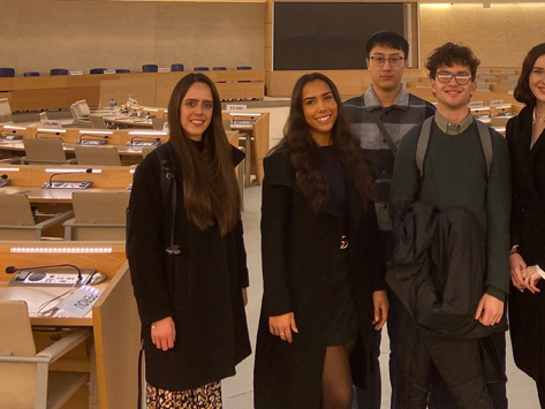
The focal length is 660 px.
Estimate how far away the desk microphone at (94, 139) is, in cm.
752.0
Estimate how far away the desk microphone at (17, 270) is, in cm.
297.2
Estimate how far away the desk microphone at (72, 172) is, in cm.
529.3
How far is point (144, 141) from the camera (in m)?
7.359
